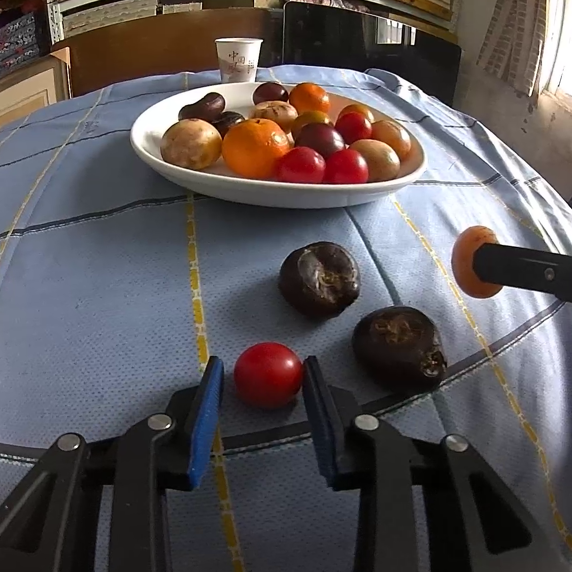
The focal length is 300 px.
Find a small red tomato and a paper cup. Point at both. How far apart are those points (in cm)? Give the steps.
Small red tomato: pixel (267, 374), depth ≈ 10.9 cm
Paper cup: pixel (238, 59), depth ≈ 35.4 cm
Offset in the image plane ≈ 37.8 cm
Depth offset = 35.4 - 10.9 = 24.5 cm
Straight-line distance = √(offset in the image plane² + depth offset²) = √(37.8² + 24.5²) = 45.0 cm
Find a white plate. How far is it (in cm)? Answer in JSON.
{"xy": [266, 196], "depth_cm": 16.5}
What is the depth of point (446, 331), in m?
0.15
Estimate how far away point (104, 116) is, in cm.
33.4
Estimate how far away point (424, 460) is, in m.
0.06
